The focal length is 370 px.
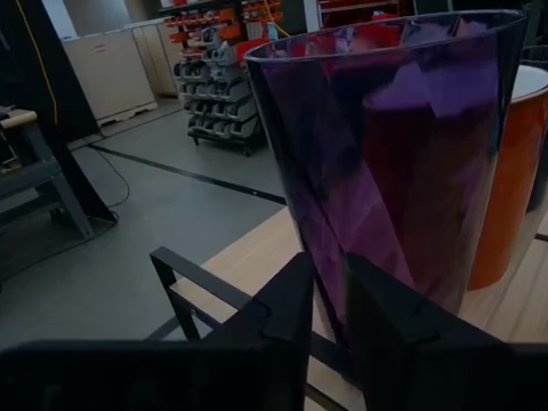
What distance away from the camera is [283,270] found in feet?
0.29

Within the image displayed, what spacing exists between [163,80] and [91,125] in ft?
4.61

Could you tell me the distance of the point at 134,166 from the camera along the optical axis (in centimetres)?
332.3

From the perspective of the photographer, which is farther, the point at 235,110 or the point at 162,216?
the point at 235,110

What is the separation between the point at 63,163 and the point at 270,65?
8.404ft

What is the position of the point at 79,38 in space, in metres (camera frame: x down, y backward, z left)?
(-1.868, -4.269, 2.167)

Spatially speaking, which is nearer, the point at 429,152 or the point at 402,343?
the point at 402,343

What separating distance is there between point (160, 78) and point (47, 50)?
161.5 centimetres

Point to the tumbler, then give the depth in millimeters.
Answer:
[412, 171], 103 millimeters

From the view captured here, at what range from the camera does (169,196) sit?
2.63 m

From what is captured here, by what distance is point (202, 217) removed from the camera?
229.9 centimetres

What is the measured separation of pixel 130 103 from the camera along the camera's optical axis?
4.85 metres

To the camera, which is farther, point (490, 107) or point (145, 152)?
point (145, 152)

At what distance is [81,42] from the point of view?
4.28 m

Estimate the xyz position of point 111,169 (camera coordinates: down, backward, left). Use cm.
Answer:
(-31.5, -334.2, 142.2)

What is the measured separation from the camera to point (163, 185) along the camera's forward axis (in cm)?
283.4

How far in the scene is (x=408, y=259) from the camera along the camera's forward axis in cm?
11.9

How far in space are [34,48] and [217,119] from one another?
2.01 metres
